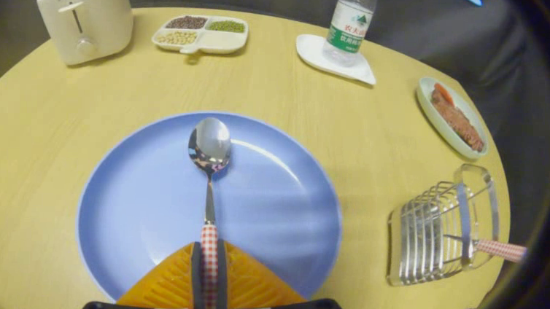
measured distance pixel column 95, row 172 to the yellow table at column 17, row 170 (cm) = 14
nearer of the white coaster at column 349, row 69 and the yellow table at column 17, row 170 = yellow table
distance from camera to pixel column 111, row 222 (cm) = 15
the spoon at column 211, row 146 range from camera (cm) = 20
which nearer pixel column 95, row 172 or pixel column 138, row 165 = pixel column 95, row 172
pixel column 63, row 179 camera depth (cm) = 17
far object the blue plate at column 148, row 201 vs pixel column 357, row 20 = pixel column 357, row 20
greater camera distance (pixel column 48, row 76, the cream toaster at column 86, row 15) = pixel column 48, row 76
